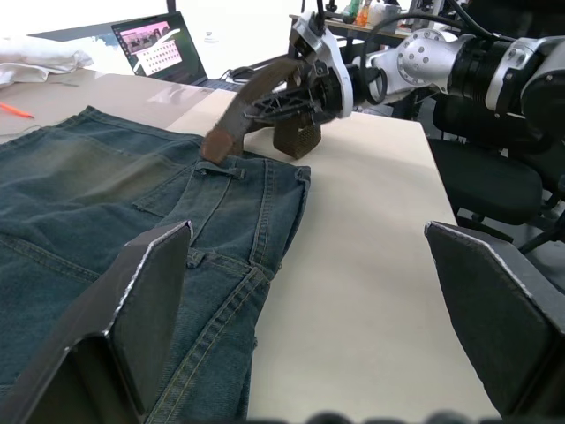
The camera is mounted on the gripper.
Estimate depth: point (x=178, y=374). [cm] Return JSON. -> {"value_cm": 19.6}
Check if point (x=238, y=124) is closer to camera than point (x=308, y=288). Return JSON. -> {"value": false}
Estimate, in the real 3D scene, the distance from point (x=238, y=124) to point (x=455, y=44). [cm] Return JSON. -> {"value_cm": 24.2}
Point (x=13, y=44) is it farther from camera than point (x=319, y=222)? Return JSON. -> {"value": true}
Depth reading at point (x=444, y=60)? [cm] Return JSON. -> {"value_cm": 35.3}
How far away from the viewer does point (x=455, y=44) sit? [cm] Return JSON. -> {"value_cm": 35.0}
